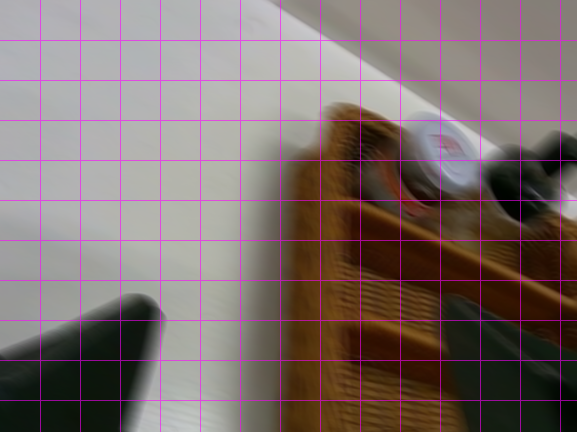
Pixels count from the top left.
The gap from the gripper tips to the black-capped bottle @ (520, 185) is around 0.260 m.
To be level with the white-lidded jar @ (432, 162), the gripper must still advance 0.165 m.
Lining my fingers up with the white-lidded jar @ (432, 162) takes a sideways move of 0.084 m to the right.
